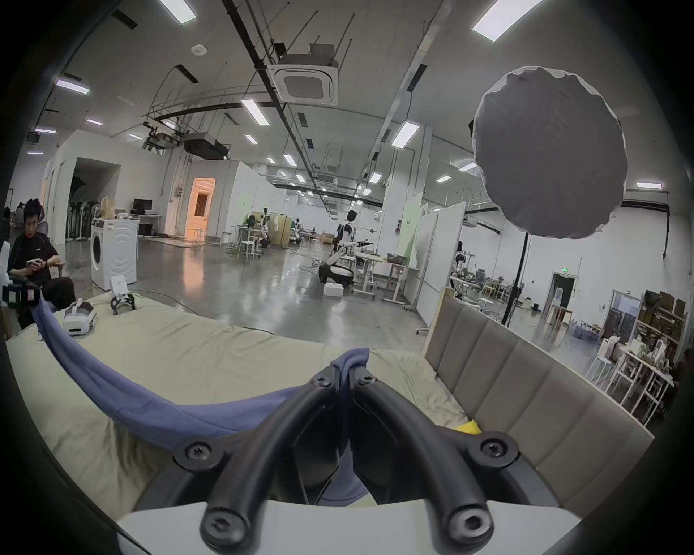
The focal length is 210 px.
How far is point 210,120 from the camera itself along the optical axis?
4367 mm

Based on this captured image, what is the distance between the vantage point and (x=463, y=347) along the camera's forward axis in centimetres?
69.8

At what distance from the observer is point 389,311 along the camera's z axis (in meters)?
3.208

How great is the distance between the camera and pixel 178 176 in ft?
16.244

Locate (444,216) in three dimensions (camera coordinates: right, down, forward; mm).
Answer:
(1455, -924, 2764)

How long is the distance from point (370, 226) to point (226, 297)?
5.657 m

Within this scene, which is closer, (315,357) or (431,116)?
(315,357)

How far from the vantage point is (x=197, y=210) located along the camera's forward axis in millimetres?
5730

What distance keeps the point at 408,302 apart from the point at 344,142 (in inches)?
234.30

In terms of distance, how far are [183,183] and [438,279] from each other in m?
8.273

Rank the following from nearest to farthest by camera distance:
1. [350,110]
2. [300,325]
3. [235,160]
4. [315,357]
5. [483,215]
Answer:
[315,357], [300,325], [350,110], [235,160], [483,215]

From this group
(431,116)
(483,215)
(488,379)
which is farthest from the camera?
(483,215)

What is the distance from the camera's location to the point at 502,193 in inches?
27.70

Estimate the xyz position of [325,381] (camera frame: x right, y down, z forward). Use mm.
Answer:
(-10, 48, 87)

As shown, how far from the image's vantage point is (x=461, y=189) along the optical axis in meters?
6.832

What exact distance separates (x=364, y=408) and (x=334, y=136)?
777.8 centimetres

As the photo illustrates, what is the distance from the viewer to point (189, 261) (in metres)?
3.492

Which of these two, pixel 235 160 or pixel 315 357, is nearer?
pixel 315 357

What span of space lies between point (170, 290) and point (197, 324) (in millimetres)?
1966

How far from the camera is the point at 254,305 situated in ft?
7.726

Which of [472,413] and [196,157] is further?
[196,157]

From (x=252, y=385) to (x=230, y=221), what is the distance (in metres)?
6.810

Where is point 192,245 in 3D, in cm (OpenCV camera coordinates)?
(-451.6, -96.4, 486.2)
